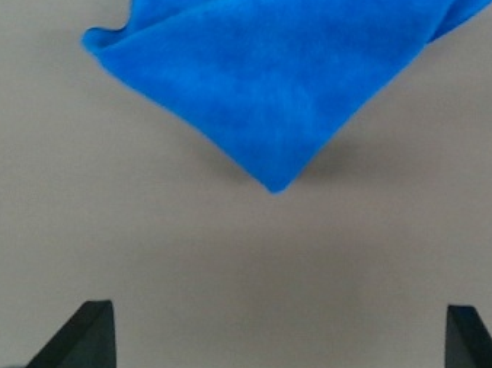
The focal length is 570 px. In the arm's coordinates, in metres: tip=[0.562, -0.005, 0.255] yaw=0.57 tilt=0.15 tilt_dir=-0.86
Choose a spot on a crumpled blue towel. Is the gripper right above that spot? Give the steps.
Crumpled blue towel: at (297, 51)
Going straight down, the gripper lands at: (296, 109)
Error right in the image ≈ 0.002 m
Error up in the image ≈ 0.039 m
Image right, in the arm's axes = (cos(yaw), sin(yaw)) = (cos(0.57), sin(0.57)) = (0.842, 0.540)
Image up, in the arm's axes = (-sin(yaw), cos(yaw)) = (-0.540, 0.842)
Move = error right * image right + error up * image up = 0.002 * (0.842, 0.540) + 0.039 * (-0.540, 0.842) = (-0.019, 0.034) m
New position = tip + move = (0.562, -0.005) + (-0.019, 0.034) = (0.543, 0.029) m
Length of the move = sqrt((-0.019)^2 + 0.034^2) = 0.039 m
Lined up (within 0.02 m)? 0.039 >= 0.02, so no
